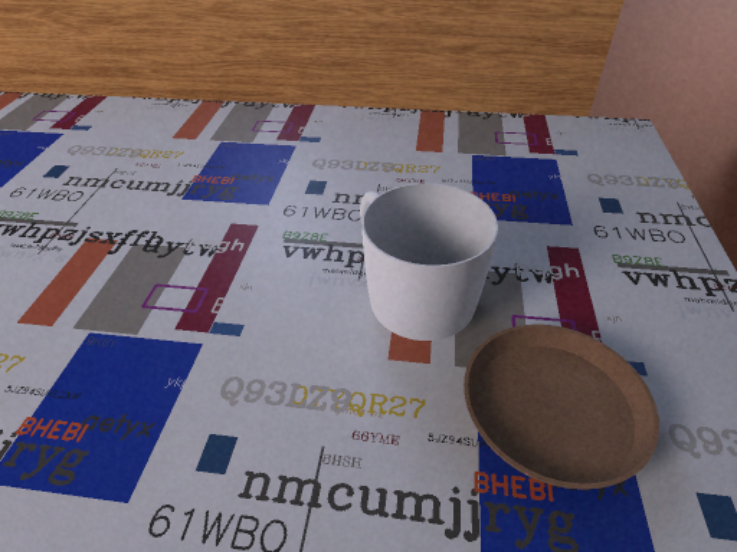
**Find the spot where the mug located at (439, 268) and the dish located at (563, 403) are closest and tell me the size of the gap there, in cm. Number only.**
2

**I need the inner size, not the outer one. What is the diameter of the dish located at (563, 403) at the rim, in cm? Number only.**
11

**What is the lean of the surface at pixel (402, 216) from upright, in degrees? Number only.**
2

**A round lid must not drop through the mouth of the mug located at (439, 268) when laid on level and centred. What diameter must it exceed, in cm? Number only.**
9

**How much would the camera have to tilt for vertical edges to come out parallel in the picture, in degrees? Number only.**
44

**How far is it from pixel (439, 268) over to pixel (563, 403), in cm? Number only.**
11

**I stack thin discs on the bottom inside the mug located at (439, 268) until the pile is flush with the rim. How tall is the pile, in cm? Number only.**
7

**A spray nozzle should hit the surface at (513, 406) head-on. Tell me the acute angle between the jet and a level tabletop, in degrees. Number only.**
90

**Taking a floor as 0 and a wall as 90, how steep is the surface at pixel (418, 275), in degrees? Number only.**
89

